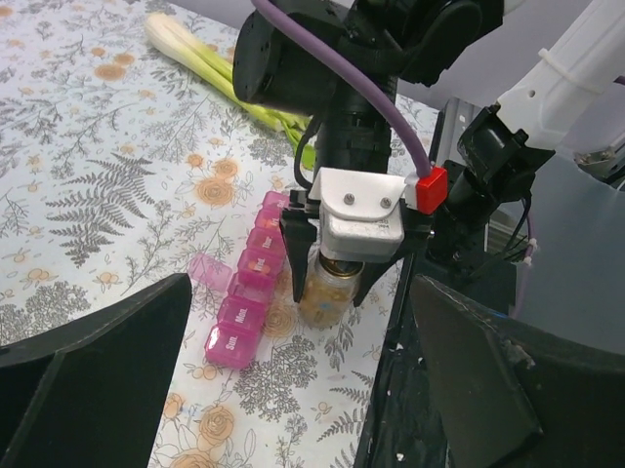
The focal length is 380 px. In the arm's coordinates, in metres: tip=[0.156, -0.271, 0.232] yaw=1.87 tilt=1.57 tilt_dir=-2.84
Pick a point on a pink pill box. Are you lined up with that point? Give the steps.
Pink pill box: at (244, 316)
Going straight down, the gripper lands at: (245, 421)
Offset right in the image ≈ -0.011 m
Offset up in the image ≈ 0.081 m
Image right, in the arm's axes = (cos(yaw), sin(yaw)) = (cos(1.87), sin(1.87)) = (-0.295, 0.956)
Image up, in the arm's axes = (-sin(yaw), cos(yaw)) = (-0.956, -0.295)
Move = offset right × image right + offset up × image up = -0.011 × (-0.295, 0.956) + 0.081 × (-0.956, -0.295) = (-0.074, -0.034) m
New position = tip + move = (0.156, -0.271) + (-0.074, -0.034) = (0.082, -0.305) m
Distance to move = √((-0.074)² + (-0.034)²) = 0.081 m
Lined up (within 0.02 m)? 0.081 ≥ 0.02, so no
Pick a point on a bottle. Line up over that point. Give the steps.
Bottle: at (333, 280)
Going straight down, the gripper lands at: (245, 421)
Offset right in the image ≈ 0.052 m
Offset up in the image ≈ 0.087 m
Image right, in the arm's axes = (cos(yaw), sin(yaw)) = (cos(1.87), sin(1.87)) = (-0.295, 0.956)
Image up, in the arm's axes = (-sin(yaw), cos(yaw)) = (-0.956, -0.295)
Move = offset right × image right + offset up × image up = 0.052 × (-0.295, 0.956) + 0.087 × (-0.956, -0.295) = (-0.099, 0.024) m
New position = tip + move = (0.156, -0.271) + (-0.099, 0.024) = (0.057, -0.247) m
Distance to move = √((-0.099)² + 0.024²) = 0.102 m
Lined up to begin with (within 0.02 m)? 0.102 ≥ 0.02, so no
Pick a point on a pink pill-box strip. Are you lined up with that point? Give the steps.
Pink pill-box strip: at (232, 340)
Going straight down, the gripper lands at: (245, 421)
Offset right in the image ≈ -0.019 m
Offset up in the image ≈ 0.057 m
Image right, in the arm's axes = (cos(yaw), sin(yaw)) = (cos(1.87), sin(1.87)) = (-0.295, 0.956)
Image up, in the arm's axes = (-sin(yaw), cos(yaw)) = (-0.956, -0.295)
Move = offset right × image right + offset up × image up = -0.019 × (-0.295, 0.956) + 0.057 × (-0.956, -0.295) = (-0.049, -0.035) m
New position = tip + move = (0.156, -0.271) + (-0.049, -0.035) = (0.107, -0.306) m
Distance to move = √((-0.049)² + (-0.035)²) = 0.060 m
Lined up (within 0.02 m)? 0.060 ≥ 0.02, so no
